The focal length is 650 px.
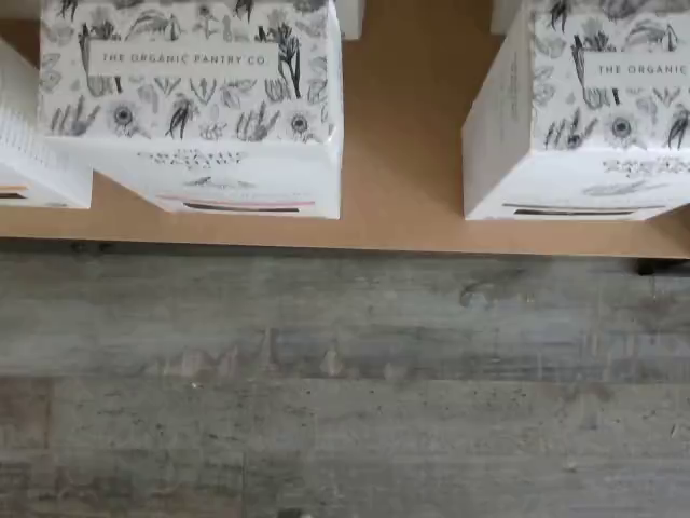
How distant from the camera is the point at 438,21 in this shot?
17.92 inches

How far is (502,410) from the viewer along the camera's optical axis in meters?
0.50

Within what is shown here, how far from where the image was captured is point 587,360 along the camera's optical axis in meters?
0.51

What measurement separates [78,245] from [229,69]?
302mm

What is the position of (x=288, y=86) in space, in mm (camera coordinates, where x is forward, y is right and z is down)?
(261, -26, -74)

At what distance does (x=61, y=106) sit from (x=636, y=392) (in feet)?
1.45

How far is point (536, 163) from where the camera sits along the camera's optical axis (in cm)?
28.0

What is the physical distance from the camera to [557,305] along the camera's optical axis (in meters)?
0.51

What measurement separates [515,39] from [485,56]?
0.18 meters

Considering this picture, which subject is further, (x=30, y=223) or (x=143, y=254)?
(x=143, y=254)

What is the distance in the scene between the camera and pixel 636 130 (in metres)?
0.26

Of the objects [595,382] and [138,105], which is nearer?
[138,105]

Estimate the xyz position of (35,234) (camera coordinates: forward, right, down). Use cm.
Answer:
(44.8, -21.8, -2.5)

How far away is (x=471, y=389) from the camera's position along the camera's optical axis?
1.651 ft

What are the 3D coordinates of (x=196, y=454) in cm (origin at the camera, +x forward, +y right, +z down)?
(49.6, -12.0, 13.9)

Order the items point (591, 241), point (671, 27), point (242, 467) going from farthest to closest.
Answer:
point (242, 467) > point (591, 241) > point (671, 27)

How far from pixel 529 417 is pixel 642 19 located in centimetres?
31.9

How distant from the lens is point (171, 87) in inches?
10.36

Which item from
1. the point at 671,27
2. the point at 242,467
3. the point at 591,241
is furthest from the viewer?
the point at 242,467

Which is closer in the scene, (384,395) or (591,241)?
(591,241)

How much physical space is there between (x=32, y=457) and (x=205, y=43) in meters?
0.38

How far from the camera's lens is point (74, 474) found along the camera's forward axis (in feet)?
1.62

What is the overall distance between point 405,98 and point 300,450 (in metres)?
0.27
